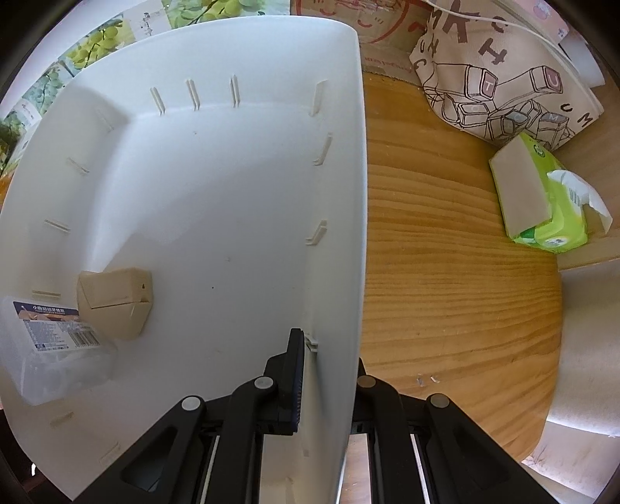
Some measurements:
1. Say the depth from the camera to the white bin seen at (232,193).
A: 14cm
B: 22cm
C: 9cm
A
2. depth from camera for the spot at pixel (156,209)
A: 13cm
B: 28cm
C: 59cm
A
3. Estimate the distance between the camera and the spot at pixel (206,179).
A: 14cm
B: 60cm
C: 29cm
A
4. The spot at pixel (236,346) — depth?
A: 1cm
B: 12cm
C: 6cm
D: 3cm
B
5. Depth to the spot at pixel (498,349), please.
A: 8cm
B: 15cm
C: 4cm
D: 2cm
B
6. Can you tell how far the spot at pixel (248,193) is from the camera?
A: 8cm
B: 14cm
B
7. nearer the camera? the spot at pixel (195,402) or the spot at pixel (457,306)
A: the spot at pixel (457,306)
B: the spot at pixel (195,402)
B
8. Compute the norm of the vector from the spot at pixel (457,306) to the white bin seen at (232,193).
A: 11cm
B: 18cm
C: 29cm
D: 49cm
B
